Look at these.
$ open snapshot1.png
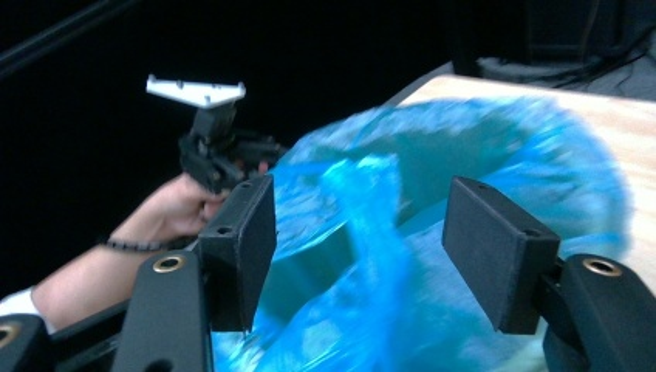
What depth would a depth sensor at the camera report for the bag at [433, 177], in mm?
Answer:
About 231 mm.
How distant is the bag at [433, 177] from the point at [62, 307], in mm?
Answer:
About 471 mm.
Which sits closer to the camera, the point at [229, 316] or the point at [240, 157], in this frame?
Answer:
The point at [229, 316].
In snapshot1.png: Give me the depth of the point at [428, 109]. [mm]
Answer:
About 237 mm.
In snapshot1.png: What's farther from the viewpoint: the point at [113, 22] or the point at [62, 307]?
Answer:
The point at [113, 22].
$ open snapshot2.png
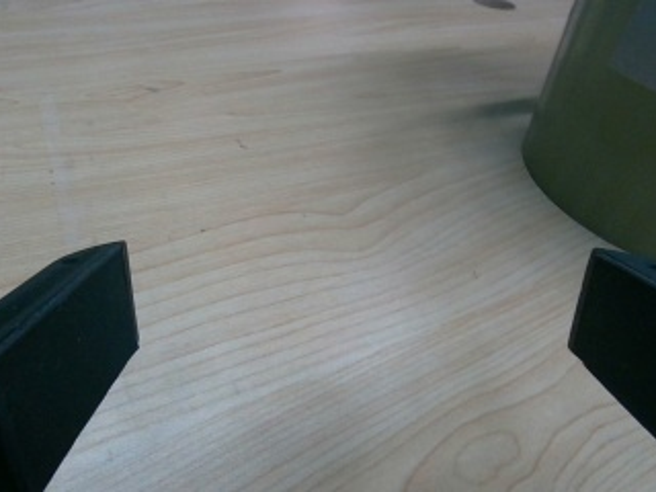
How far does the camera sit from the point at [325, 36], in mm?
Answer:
About 390 mm.
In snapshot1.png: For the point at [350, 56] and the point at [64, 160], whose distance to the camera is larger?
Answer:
The point at [350, 56].
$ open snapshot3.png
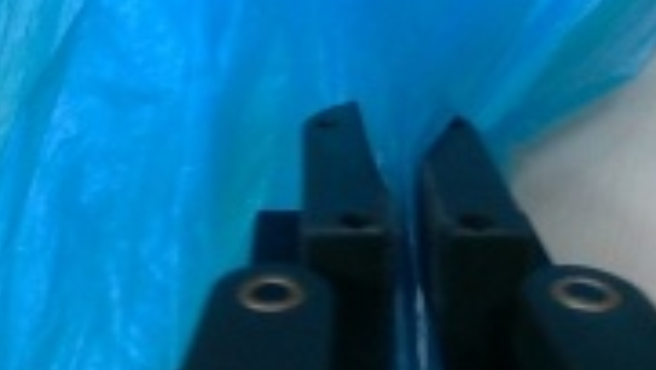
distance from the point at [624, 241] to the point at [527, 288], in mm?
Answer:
About 60 mm.
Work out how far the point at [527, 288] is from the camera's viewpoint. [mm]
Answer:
About 74 mm.
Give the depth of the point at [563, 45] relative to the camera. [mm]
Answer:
About 113 mm.
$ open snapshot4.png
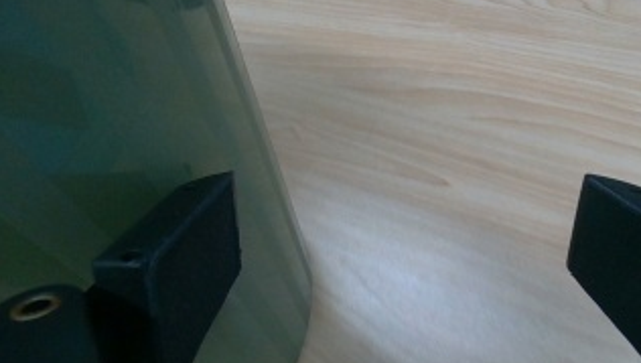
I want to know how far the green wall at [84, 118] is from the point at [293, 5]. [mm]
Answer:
About 327 mm.
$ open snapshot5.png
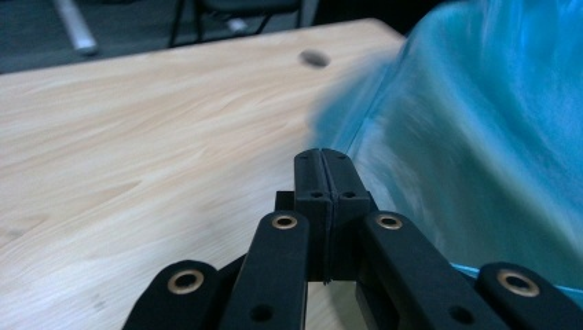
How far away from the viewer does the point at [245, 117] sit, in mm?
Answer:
About 363 mm.
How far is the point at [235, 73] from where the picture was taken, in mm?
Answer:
About 415 mm.
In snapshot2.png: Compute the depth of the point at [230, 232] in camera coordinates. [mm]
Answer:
About 201 mm.
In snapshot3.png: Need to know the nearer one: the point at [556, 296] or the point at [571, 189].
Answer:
The point at [556, 296].
